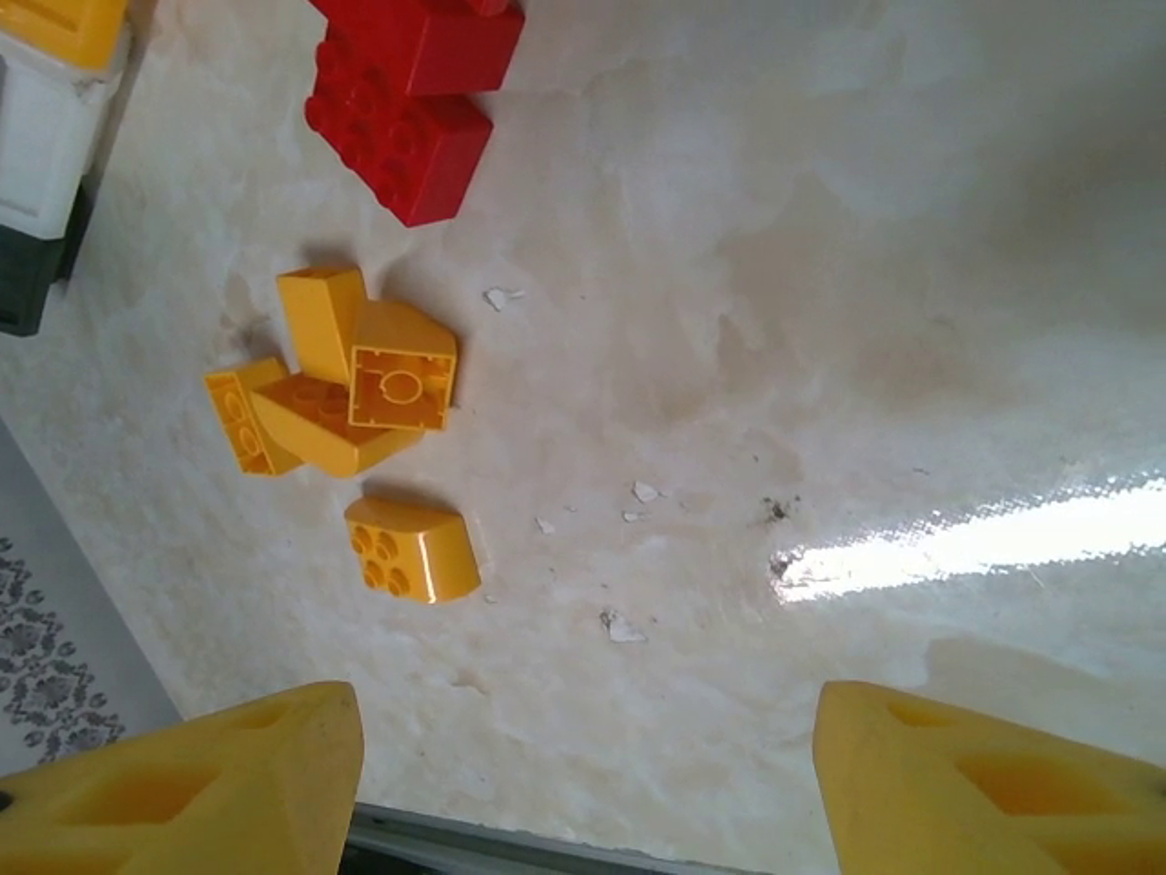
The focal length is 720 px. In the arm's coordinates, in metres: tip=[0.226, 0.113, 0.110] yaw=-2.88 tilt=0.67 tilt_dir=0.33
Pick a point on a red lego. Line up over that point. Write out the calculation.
Red lego: at (414, 146)
Going straight down, the gripper lands at: (858, 435)
Error right in the image ~ -0.114 m
Error up in the image ~ 0.056 m
Image right, in the arm's axes = (cos(yaw), sin(yaw)) = (cos(-2.88), sin(-2.88)) = (-0.966, -0.259)
Image up, in the arm's axes = (-sin(yaw), cos(yaw)) = (0.259, -0.966)
Move = error right * image right + error up * image up = -0.114 * (-0.966, -0.259) + 0.056 * (0.259, -0.966) = (0.125, -0.025) m
Goal = tip + move = (0.226, 0.113) + (0.125, -0.025) = (0.351, 0.088) m
Length of the move = sqrt(0.125**2 + (-0.025)**2) = 0.127 m
Already lined up (within 0.02 m)? 0.127 >= 0.02, so no
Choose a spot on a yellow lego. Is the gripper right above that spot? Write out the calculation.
Yellow lego: at (414, 547)
Going straight down, the gripper lands at: (858, 435)
Error right in the image ~ -0.144 m
Error up in the image ~ -0.085 m
Image right, in the arm's axes = (cos(yaw), sin(yaw)) = (cos(-2.88), sin(-2.88)) = (-0.966, -0.259)
Image up, in the arm's axes = (-sin(yaw), cos(yaw)) = (0.259, -0.966)
Move = error right * image right + error up * image up = -0.144 * (-0.966, -0.259) + (-0.085) * (0.259, -0.966) = (0.117, 0.119) m
Goal = tip + move = (0.226, 0.113) + (0.117, 0.119) = (0.343, 0.232) m
Length of the move = sqrt(0.117**2 + 0.119**2) = 0.167 m
Lined up (within 0.02 m)? 0.167 >= 0.02, so no
